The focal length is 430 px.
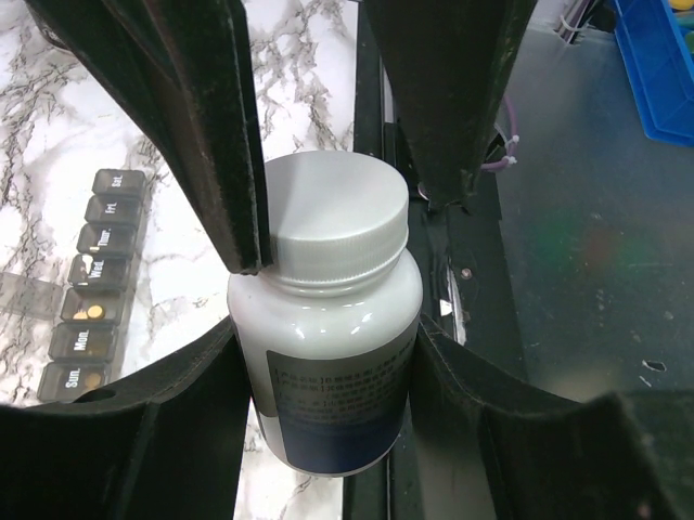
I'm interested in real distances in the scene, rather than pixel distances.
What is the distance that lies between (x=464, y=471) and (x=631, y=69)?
752mm

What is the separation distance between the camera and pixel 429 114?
0.314 feet

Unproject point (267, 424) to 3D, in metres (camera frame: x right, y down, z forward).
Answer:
(-0.024, 0.046, 0.121)

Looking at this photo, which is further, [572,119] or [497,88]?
[572,119]

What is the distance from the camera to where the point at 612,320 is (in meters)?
0.413

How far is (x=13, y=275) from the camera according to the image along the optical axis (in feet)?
1.090

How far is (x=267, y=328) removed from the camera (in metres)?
0.092

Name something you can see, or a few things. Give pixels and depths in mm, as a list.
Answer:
- white pill bottle (324, 359): 92 mm
- containers (91, 287): 317 mm
- white screw cap (336, 212): 86 mm

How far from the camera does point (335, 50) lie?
21.32 inches

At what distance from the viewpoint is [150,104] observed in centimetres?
7.8

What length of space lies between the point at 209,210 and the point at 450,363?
0.060m

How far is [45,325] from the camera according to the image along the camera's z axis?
31.9 cm

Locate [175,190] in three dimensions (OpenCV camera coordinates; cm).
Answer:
(-16.4, -7.0, 39.7)

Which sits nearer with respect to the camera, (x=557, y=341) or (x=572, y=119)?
(x=557, y=341)

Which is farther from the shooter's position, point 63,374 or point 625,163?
point 625,163

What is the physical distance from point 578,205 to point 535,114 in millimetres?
145

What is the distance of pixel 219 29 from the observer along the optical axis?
0.053 meters

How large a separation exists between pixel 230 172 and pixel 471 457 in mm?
59
